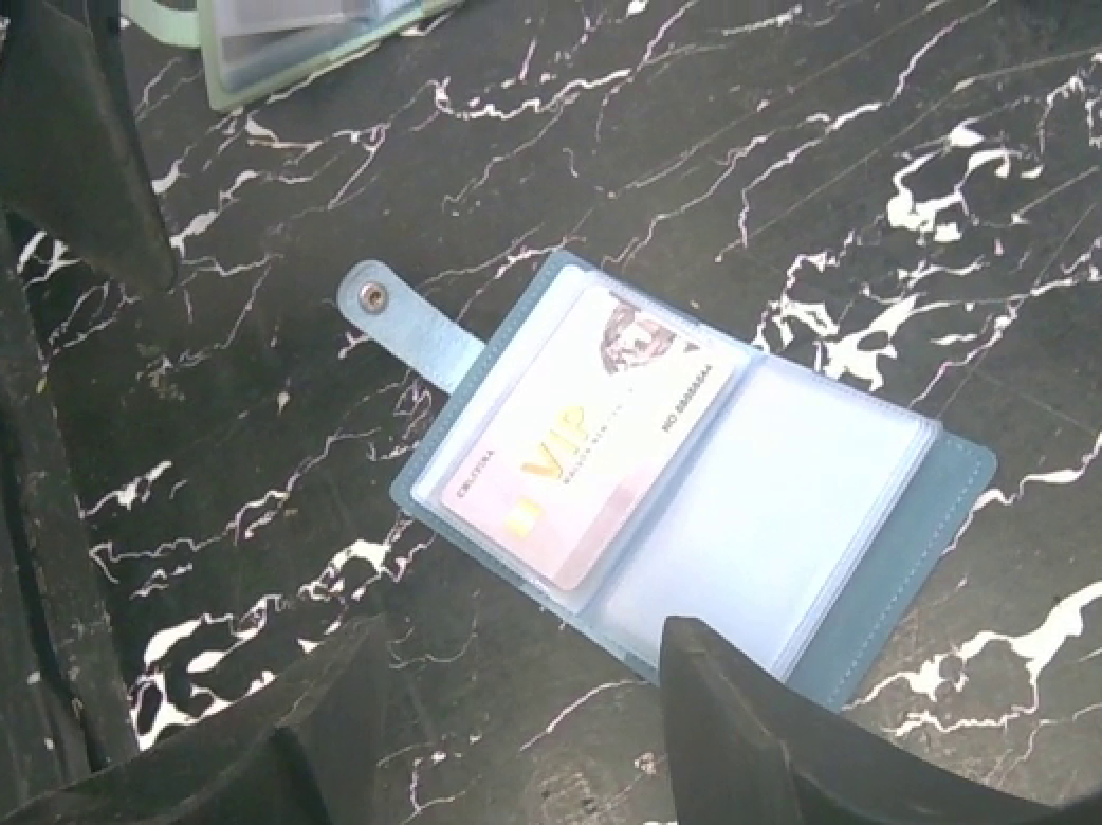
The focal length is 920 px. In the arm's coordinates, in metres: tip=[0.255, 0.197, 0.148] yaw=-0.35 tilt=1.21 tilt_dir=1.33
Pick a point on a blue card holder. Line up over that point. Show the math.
Blue card holder: at (804, 587)
Where the gripper would land: (657, 715)
Error right in the image ≈ 0.045 m
Error up in the image ≈ 0.028 m
Image right, in the arm's axes = (cos(yaw), sin(yaw)) = (cos(-0.35), sin(-0.35)) = (0.939, -0.343)
Image up, in the arm's axes = (-sin(yaw), cos(yaw)) = (0.343, 0.939)
Move = error right × image right + error up × image up = 0.045 × (0.939, -0.343) + 0.028 × (0.343, 0.939) = (0.052, 0.011) m
New position = tip + move = (0.255, 0.197) + (0.052, 0.011) = (0.307, 0.208) m
Length of the move = √(0.052² + 0.011²) = 0.053 m
Lined up already (within 0.02 m)? 0.053 ≥ 0.02, so no
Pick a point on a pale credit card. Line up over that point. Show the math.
Pale credit card: at (603, 407)
Where the gripper would land: (657, 715)
Error right in the image ≈ -0.009 m
Error up in the image ≈ 0.092 m
Image right, in the arm's axes = (cos(yaw), sin(yaw)) = (cos(-0.35), sin(-0.35)) = (0.939, -0.343)
Image up, in the arm's axes = (-sin(yaw), cos(yaw)) = (0.343, 0.939)
Move = error right × image right + error up × image up = -0.009 × (0.939, -0.343) + 0.092 × (0.343, 0.939) = (0.023, 0.089) m
New position = tip + move = (0.255, 0.197) + (0.023, 0.089) = (0.278, 0.286) m
Length of the move = √(0.023² + 0.089²) = 0.092 m
Lined up already (within 0.02 m)? 0.092 ≥ 0.02, so no
